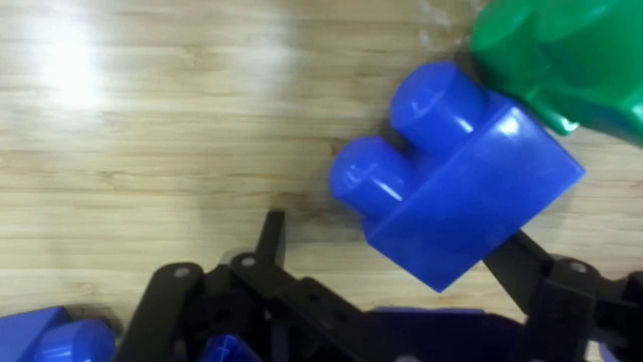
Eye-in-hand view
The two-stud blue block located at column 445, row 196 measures 0.061 m across.
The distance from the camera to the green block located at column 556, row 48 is 0.085 m.
